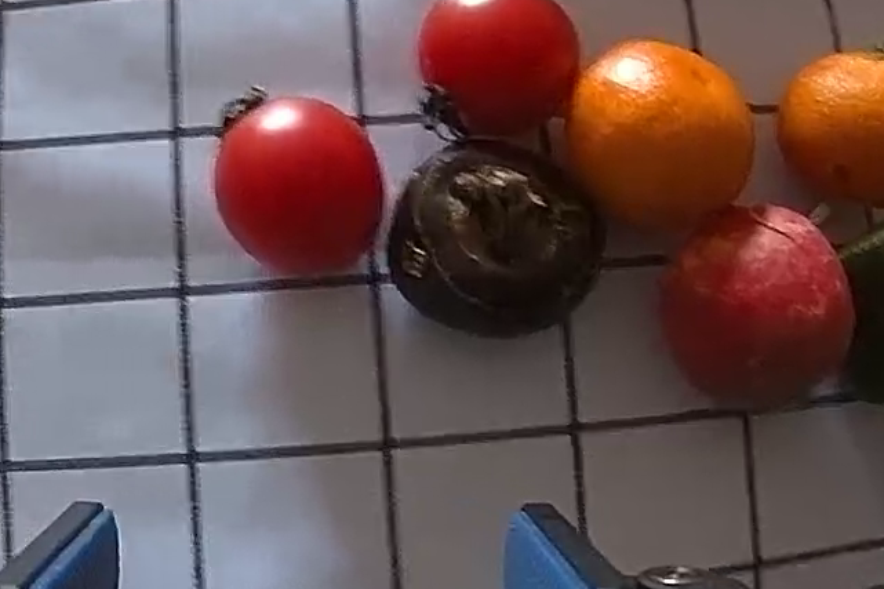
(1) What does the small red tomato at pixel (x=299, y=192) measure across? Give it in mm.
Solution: Just about 34 millimetres.
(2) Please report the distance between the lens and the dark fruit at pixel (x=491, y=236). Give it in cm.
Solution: I'd estimate 20.0 centimetres.
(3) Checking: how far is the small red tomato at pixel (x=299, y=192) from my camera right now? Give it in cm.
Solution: 19.8 centimetres.
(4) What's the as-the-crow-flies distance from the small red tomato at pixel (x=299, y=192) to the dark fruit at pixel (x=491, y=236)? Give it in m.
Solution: roughly 0.038 metres
